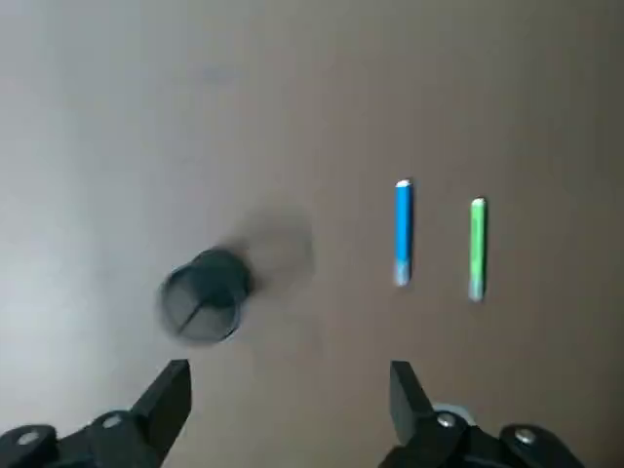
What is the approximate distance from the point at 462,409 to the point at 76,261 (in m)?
0.58

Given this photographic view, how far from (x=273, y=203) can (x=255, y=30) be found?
0.688 feet

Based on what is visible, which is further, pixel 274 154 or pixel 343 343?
pixel 343 343

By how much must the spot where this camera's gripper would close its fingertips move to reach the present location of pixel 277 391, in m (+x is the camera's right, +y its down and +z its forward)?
(-0.042, 0.166, 0.378)

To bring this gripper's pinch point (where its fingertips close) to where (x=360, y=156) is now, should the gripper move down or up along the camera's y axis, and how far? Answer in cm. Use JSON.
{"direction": "up", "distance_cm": 15.6}

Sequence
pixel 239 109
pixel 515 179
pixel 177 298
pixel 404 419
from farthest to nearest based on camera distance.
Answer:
pixel 515 179 > pixel 239 109 > pixel 177 298 > pixel 404 419

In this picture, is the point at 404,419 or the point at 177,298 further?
the point at 177,298

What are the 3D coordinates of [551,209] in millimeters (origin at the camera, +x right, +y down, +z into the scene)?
(322, -36, 507)

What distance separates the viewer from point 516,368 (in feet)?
1.79

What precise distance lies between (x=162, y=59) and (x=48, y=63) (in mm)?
135

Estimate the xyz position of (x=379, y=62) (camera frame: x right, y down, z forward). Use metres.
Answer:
(0.082, -0.214, 0.466)

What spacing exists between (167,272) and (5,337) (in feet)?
0.78

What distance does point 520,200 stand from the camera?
1.649ft

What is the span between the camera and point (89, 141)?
0.47 meters

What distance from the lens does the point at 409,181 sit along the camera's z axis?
1.616 ft

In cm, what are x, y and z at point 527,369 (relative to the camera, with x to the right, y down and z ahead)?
(31.3, 19.4, 54.5)

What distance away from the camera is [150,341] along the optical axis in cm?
51.2

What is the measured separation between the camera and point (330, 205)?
1.616 feet

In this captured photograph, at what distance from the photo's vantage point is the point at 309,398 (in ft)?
1.76

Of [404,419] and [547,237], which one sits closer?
[404,419]

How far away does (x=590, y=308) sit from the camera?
0.53 meters

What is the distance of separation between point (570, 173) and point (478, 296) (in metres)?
0.20

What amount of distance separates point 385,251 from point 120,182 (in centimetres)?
35.3

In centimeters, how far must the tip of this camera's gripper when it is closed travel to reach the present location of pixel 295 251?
34.7

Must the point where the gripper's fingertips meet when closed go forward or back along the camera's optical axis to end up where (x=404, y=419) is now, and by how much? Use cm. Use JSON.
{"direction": "back", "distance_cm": 4.0}

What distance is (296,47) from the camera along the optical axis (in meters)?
0.46

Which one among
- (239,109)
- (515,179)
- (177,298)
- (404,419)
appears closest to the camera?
(404,419)
